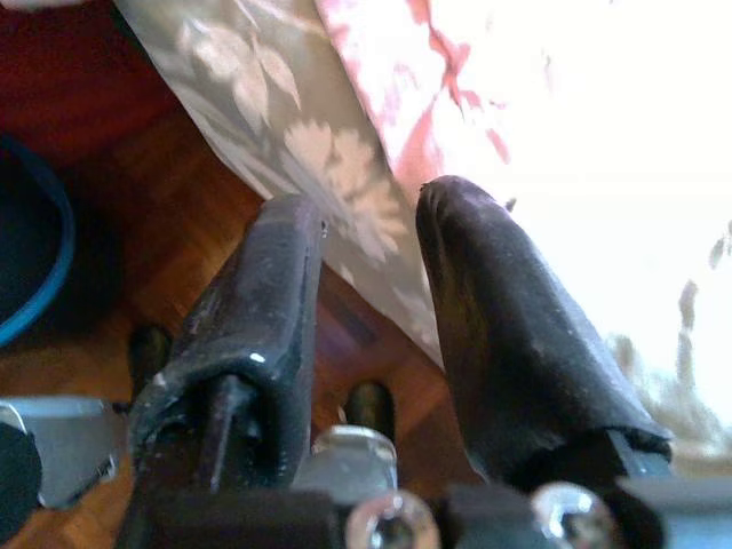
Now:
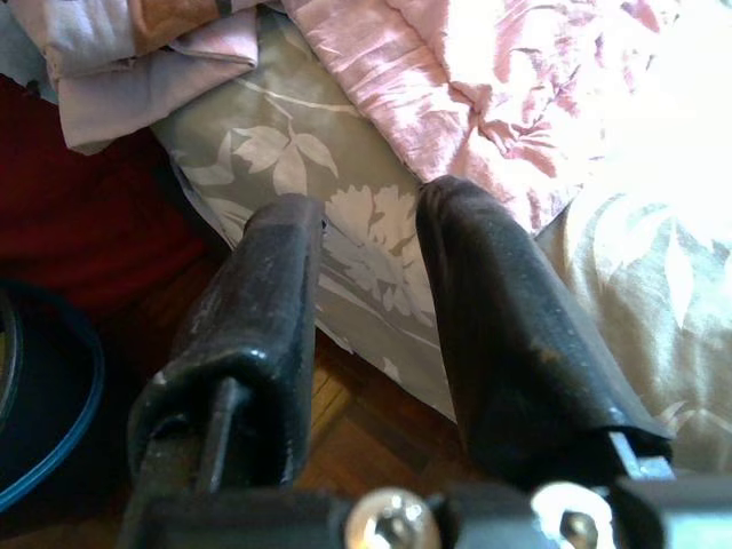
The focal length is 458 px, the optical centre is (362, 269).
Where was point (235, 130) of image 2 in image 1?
[193, 23]
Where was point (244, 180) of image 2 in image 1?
[205, 82]
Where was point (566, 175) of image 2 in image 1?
[524, 163]
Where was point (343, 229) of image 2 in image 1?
[302, 164]
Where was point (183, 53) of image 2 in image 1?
out of view
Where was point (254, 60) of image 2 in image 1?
out of view
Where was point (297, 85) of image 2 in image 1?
out of view
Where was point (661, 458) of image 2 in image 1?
on the gripper
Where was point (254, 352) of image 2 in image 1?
on the gripper
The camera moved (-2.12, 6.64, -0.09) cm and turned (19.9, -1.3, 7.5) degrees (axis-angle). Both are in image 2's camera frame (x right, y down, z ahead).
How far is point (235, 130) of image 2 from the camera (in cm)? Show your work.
Match in image 1: (193, 23)
Lens distortion: small
Corrected for the turn = (193, 23) rotated by (-19.9, 1.3, -7.5) degrees = (204, 223)
Disparity in y = 223 - 130 = 93 px
Pixels from centre = 223 - 269 = -46 px
Depth = (focal length × move down - pixels from centre × move ahead) / disparity = (458 × 6.64 - (-46) × (-0.09)) / 93 = (3041.12 - 4.14) / 93 = 3036.98 / 93 = 32.7 cm
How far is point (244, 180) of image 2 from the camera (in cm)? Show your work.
Match in image 1: (205, 82)
Lens distortion: small
Corrected for the turn = (205, 82) rotated by (-19.9, 1.3, -7.5) degrees = (215, 270)
Disparity in y = 270 - 180 = 90 px
Pixels from centre = 270 - 269 = 1 px
Depth = (focal length × move down - pixels from centre × move ahead) / disparity = (458 × 6.64 - 1 × (-0.09)) / 90 = (3041.12 - (-0.09)) / 90 = 3041.21 / 90 = 33.8 cm
